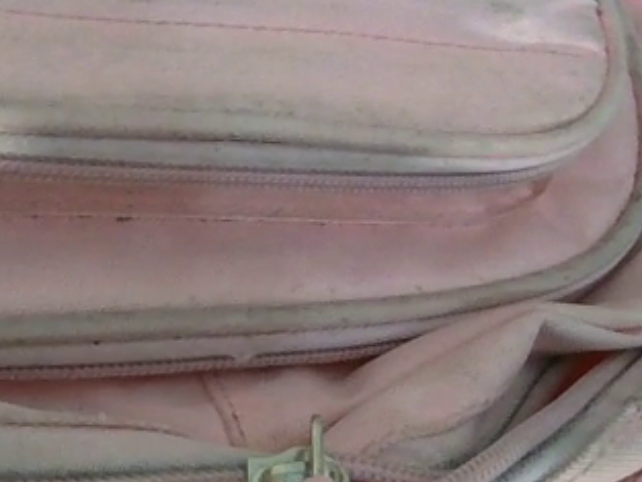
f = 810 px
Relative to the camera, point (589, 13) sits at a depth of 19.5 centimeters.
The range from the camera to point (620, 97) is 18.8 centimeters.
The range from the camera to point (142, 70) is 14.1 centimeters.
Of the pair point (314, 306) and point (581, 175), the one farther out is point (581, 175).
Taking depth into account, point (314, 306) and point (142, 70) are 5.1 centimeters apart.
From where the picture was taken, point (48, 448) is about 11.1 centimeters away.
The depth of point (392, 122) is 15.5 centimeters.
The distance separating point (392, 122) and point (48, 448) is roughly 8.5 centimeters.
